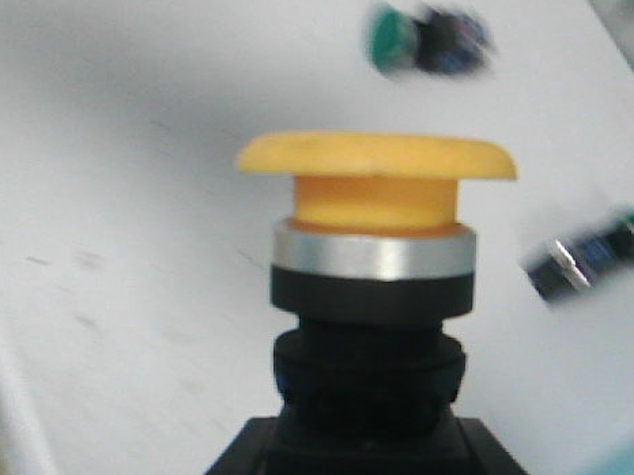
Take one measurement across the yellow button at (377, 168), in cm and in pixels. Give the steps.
Physical size ≈ 1.3 cm
Endpoints: (374, 233), (379, 134)
Size in the image = √((379 - 374)² + (233 - 134)²) = 99 px
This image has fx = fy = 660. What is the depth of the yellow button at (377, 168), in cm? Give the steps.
Depth = focal length × physical size / size in the image = 660 × 1.3 / 99 = 8.7 cm
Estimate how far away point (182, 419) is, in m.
0.327
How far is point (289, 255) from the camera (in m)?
0.091
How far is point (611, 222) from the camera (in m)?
0.469
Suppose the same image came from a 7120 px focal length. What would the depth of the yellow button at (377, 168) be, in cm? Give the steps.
Depth = focal length × physical size / size in the image = 7120 × 1.3 / 99 = 93.5 cm
